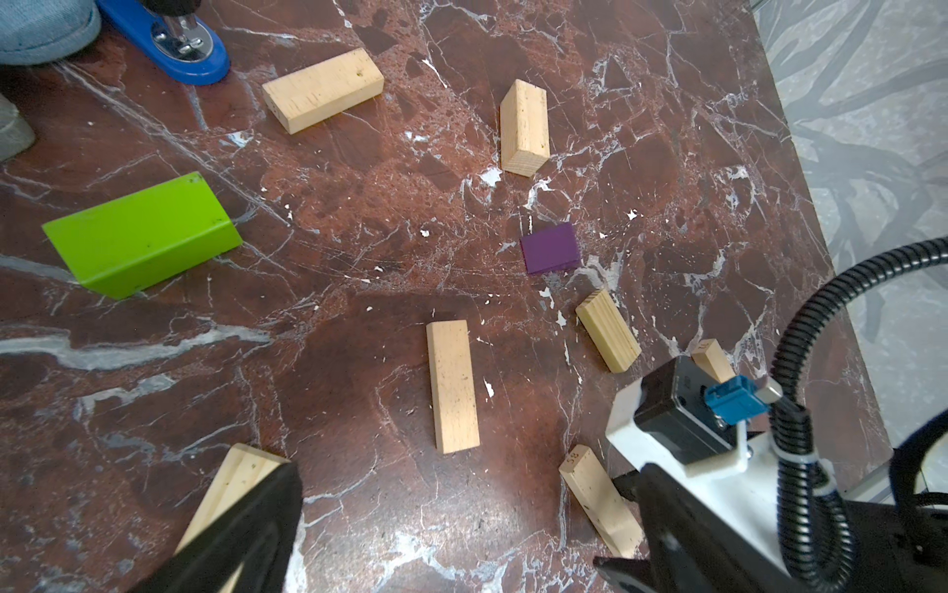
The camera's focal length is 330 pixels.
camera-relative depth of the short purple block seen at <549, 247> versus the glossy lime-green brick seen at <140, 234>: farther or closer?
Farther
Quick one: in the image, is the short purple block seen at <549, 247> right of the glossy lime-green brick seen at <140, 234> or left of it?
Right
